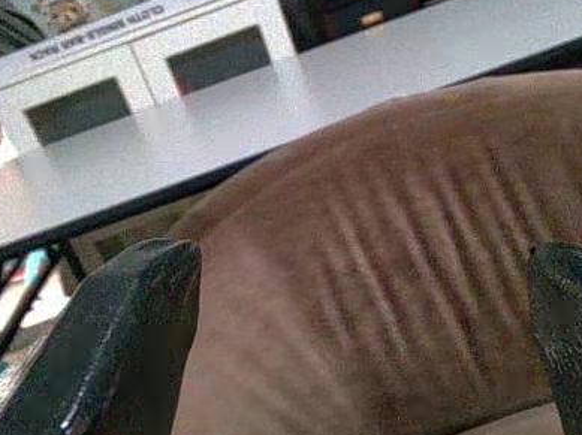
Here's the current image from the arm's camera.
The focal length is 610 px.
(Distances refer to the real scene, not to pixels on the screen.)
Prompt: Distance between pixel (231, 305) and pixel (196, 175) please
Roughly is fine. Tell me briefly.
Response: Approximately 244 millimetres.

Prompt: From the camera's point of view, is pixel (288, 425) or pixel (33, 226) farther away? Tell me briefly.
Response: My answer is pixel (33, 226).

Prompt: Given pixel (196, 175) and pixel (214, 224), return the one farther from the camera. Tell me briefly.
Response: The farther one is pixel (196, 175).

Prompt: Straight-line distance, pixel (33, 226) to pixel (394, 103)? Roughly is fine. Tell me briefly.
Response: Just about 529 millimetres.

Prompt: What is the depth value of pixel (231, 305)? Roughly is fine. Tell me briefly.
Response: Looks like 637 millimetres.

Prompt: At what distance from the camera does pixel (325, 230) appear? Roughly is fine. Tell me briefly.
Response: It's 684 millimetres away.

Prompt: How far is pixel (214, 224) away from pixel (288, 425)? Roughly is fine. Tell me briefly.
Response: Roughly 231 millimetres in a straight line.

Prompt: camera to pixel (394, 103) distance pls
Roughly is fine. Tell me briefly.
Response: Around 754 millimetres.

